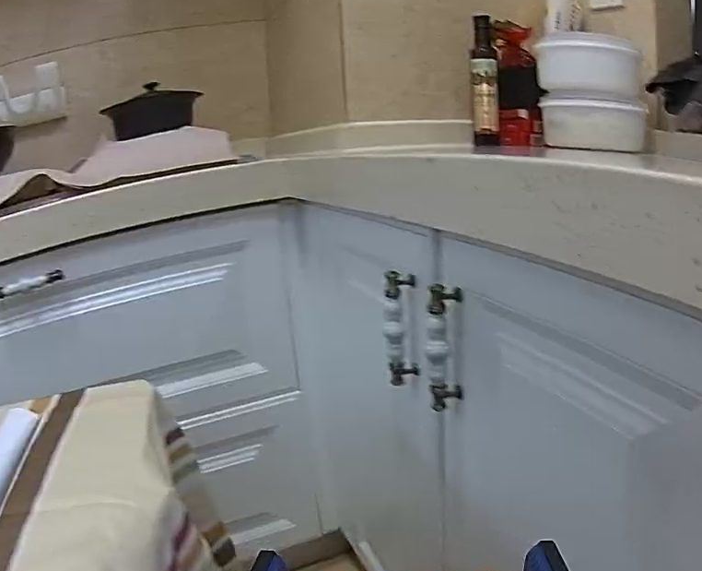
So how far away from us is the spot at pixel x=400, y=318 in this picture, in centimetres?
~54.3 cm.
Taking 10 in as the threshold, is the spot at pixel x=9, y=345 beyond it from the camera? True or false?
True.
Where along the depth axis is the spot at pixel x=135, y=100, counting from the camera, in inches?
~38.2 in.
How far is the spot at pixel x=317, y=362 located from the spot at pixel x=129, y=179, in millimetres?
~416 mm.
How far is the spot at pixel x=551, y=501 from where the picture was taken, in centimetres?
~39.0 cm.
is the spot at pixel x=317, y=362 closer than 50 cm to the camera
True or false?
False.
